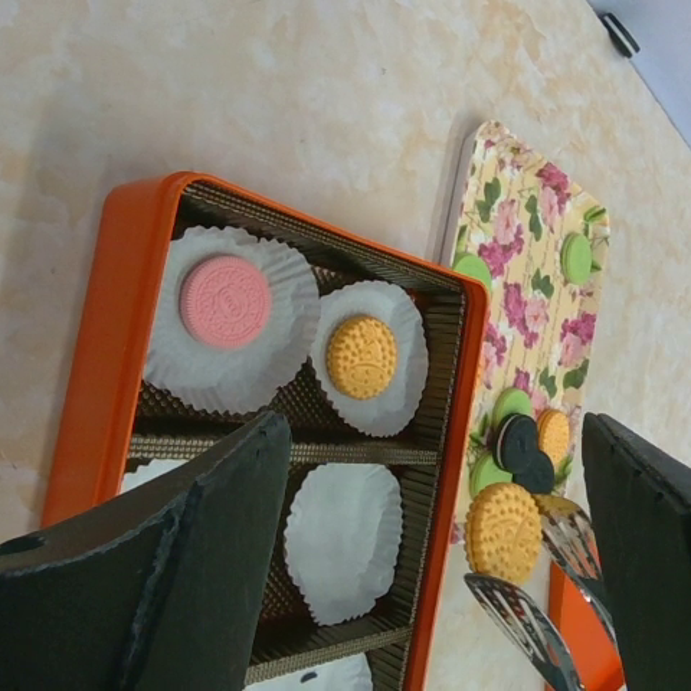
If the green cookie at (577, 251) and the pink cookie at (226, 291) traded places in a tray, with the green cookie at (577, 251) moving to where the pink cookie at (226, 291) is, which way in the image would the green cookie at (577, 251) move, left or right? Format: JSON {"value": "left"}
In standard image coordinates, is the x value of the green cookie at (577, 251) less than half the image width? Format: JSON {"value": "no"}
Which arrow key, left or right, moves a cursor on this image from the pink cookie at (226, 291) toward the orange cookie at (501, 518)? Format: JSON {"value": "right"}
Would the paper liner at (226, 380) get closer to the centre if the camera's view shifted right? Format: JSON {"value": "no"}
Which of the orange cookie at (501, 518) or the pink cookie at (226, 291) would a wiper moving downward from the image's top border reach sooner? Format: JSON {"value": "the pink cookie"}
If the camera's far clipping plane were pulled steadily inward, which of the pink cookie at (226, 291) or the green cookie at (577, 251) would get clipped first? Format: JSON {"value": "the green cookie"}
